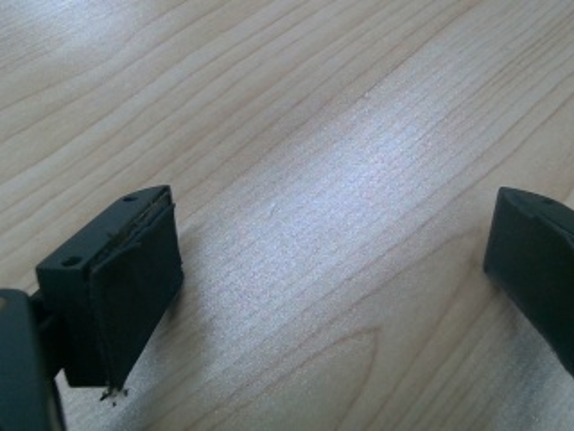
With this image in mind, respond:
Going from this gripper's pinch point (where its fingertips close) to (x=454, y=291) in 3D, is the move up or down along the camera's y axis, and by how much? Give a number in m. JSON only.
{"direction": "down", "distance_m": 0.018}

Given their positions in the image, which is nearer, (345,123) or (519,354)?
(519,354)

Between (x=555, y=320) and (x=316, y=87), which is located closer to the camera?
(x=555, y=320)

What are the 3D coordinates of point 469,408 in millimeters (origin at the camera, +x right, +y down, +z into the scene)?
(42, 44, 87)

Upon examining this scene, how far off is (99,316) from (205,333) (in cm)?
3.7

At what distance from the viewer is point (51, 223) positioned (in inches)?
4.31

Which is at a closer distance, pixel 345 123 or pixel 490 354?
pixel 490 354

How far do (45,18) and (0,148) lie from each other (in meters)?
0.055

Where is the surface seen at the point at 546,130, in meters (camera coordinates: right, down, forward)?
(0.082, -0.027, 0.118)

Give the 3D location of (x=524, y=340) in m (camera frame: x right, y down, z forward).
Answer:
(0.059, 0.031, 0.092)

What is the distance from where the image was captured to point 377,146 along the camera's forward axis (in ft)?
0.384

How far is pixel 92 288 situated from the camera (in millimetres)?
61

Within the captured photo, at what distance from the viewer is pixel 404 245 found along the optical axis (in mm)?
104

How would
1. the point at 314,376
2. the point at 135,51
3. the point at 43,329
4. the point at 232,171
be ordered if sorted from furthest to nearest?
the point at 135,51, the point at 232,171, the point at 314,376, the point at 43,329

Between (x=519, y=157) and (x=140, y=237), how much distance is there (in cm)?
10.8

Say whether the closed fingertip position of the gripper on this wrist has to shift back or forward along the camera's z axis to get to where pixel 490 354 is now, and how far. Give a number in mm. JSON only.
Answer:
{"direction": "back", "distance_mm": 20}

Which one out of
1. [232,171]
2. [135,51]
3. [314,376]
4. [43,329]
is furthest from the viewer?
[135,51]

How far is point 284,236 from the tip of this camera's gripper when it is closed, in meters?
0.018

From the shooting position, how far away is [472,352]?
92mm

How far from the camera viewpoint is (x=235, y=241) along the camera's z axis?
0.106 meters

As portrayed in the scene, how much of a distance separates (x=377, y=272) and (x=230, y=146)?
0.057 metres

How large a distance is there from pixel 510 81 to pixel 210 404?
13.3 centimetres

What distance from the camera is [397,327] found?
95 millimetres

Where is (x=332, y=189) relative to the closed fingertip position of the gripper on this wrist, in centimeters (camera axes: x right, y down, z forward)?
(-0.3, -0.9, 0.1)

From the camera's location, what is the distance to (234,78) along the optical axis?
0.426 ft

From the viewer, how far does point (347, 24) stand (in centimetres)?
13.9

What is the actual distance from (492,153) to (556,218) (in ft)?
0.153
